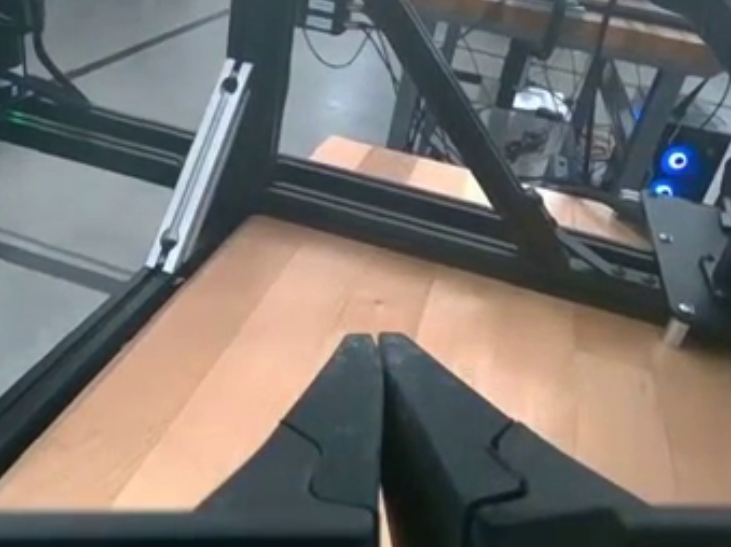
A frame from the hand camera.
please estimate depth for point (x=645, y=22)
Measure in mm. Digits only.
1593
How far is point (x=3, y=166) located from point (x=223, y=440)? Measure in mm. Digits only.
2121
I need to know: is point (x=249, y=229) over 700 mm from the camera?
no
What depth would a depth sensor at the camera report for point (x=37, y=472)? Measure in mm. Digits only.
283
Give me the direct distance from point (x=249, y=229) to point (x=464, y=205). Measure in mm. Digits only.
160
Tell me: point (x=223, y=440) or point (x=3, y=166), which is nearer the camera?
point (x=223, y=440)
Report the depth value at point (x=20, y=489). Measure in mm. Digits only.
275
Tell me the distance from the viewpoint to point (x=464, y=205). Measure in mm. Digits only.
523
